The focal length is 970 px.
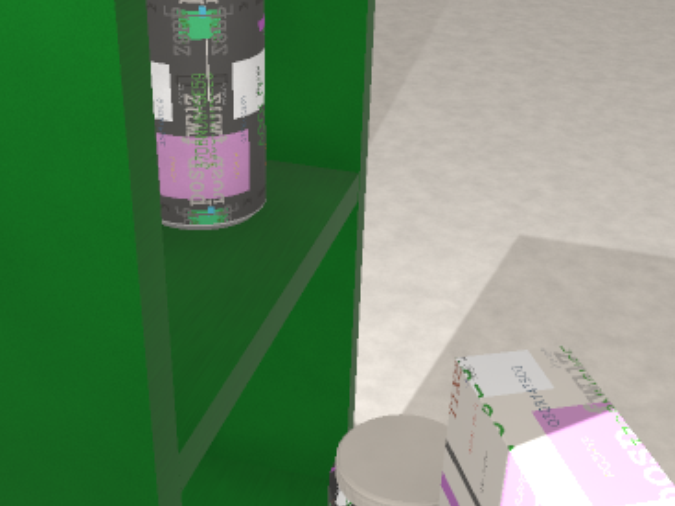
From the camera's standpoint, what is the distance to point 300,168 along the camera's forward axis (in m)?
0.55

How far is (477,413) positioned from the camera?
1.446 feet

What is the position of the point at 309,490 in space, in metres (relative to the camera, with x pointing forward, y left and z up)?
(0.651, 0.019, -0.161)

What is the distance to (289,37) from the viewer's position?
20.65 inches

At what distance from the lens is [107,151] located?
262 mm

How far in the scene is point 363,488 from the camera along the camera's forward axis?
0.53m

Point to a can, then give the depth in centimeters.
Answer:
(206, 83), 44.3 centimeters

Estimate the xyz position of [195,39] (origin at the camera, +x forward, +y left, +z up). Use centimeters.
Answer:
(43.2, 6.1, 9.3)

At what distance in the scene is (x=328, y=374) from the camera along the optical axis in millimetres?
620

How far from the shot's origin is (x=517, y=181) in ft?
9.09

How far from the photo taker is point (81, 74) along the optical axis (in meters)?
0.25
